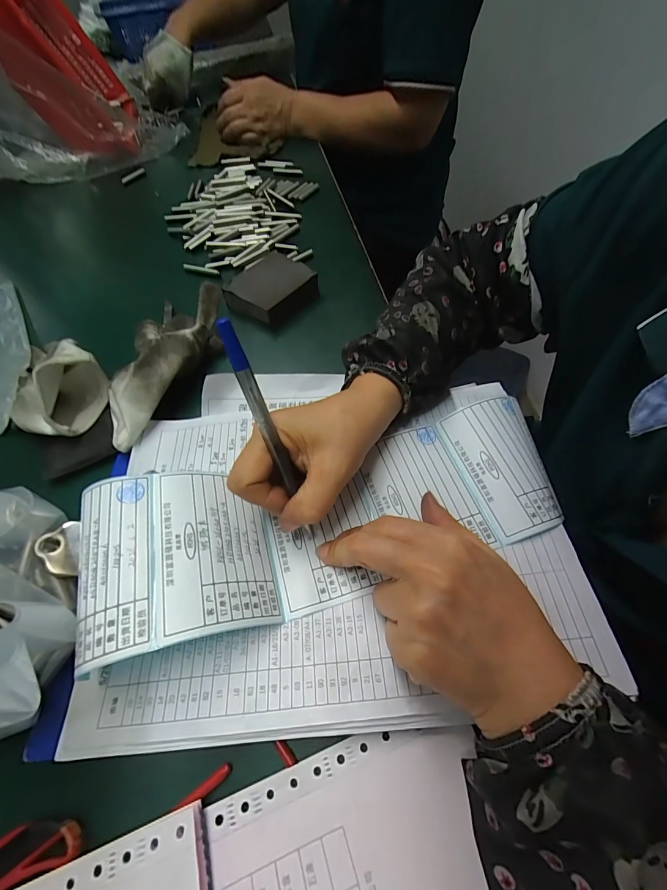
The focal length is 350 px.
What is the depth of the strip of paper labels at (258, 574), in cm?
22.8
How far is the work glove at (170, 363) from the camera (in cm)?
30.5
